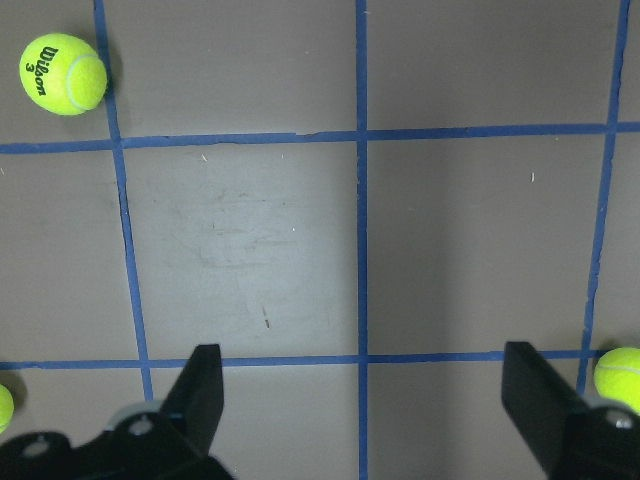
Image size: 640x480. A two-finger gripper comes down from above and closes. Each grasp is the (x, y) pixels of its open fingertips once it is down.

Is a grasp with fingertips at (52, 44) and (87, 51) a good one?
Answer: No

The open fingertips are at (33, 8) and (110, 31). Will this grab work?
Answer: No

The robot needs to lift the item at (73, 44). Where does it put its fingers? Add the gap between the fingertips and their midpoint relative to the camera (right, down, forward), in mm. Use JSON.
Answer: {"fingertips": [[67, 127], [71, 23]], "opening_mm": 87, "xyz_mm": [-226, -141, 407]}

